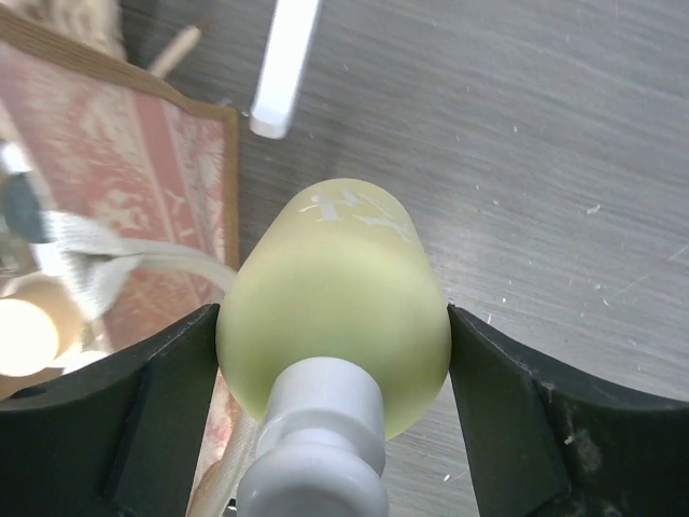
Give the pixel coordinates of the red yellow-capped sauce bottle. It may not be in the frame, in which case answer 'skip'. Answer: skip
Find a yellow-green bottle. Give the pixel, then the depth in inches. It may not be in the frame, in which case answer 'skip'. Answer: (334, 291), 4.5 in
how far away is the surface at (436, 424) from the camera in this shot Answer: About 16.6 in.
